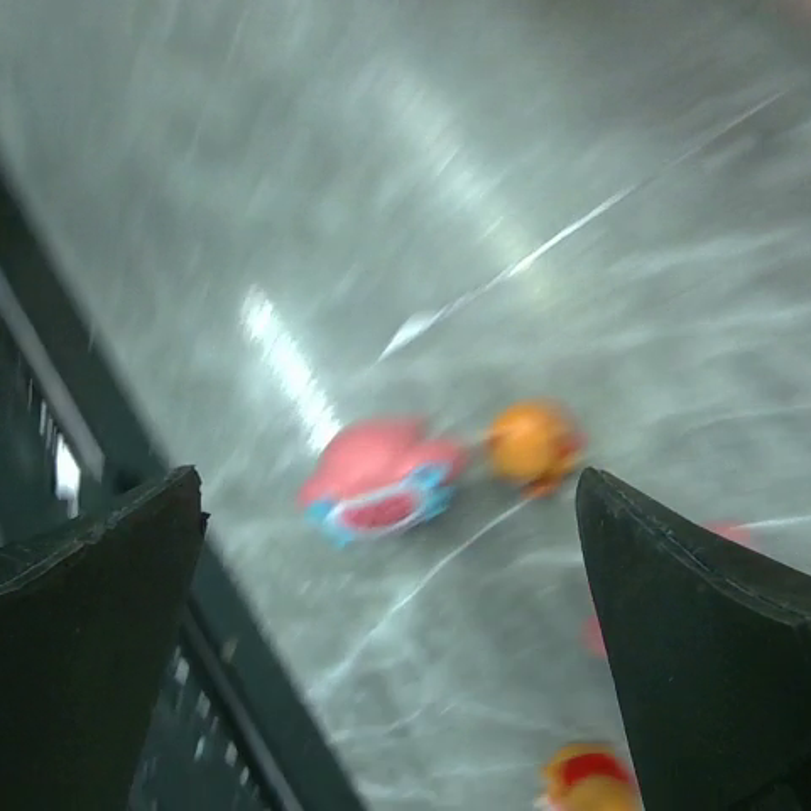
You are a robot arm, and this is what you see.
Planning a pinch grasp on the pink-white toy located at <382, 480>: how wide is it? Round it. Approx. 4 cm.
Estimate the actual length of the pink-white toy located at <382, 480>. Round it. Approx. 6 cm.
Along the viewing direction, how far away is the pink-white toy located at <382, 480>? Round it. Approx. 21 cm.
